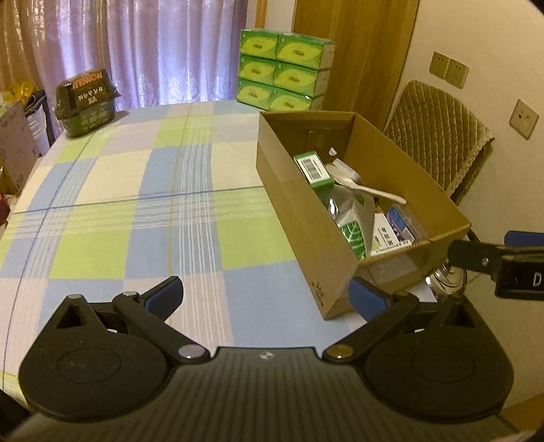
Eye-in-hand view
1. From the camera, how far is the dark green tub near (x=84, y=99)? Spell it out.
Five hundred one millimetres
2. From the camera, how far is the barcode near (x=313, y=170)? Spell it out.
Two hundred ninety-five millimetres
3. From the camera, how far is the open cardboard box near (x=306, y=218)? Spell it out.
Three hundred five millimetres
4. From the camera, how far is the white spoon near (x=367, y=190)? Spell it out.
Four hundred twelve millimetres
